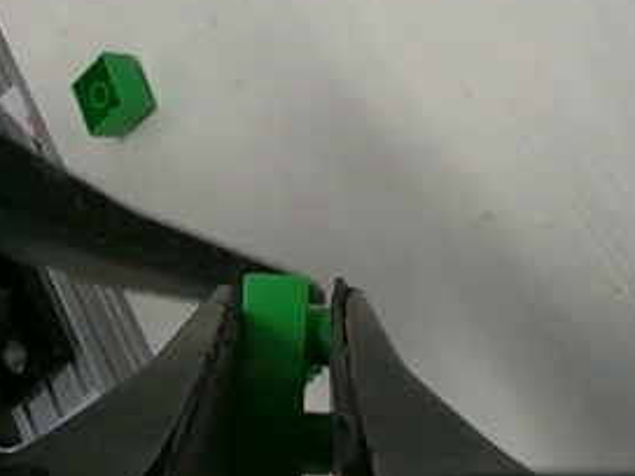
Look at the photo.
Checking: how far is the spot at pixel (206, 458) from my camera right now? (Unit: inches) A rough figure will do.
=> 4 in
Where along the depth axis is the spot at pixel (1, 218), counting from the camera? (Unit: inches) A rough figure will do.
=> 6 in
What distance separates the spot at pixel (24, 164) from the camera? (Unit: inches) A rough figure will do.
=> 6 in
Which one is farther, camera-wise: the spot at pixel (449, 31) or the spot at pixel (232, 176)?
=> the spot at pixel (232, 176)
distance from camera to the spot at pixel (178, 472)? (Unit: inches) A rough figure will do.
=> 3 in
Compute the norm of the vector from the spot at pixel (178, 472) to the spot at pixel (449, 31). (Unit: inches) A rough figure will do.
=> 12 in
Along the viewing direction, how far away is the spot at pixel (479, 164)? (Unit: inches) A rough figure will do.
=> 14 in
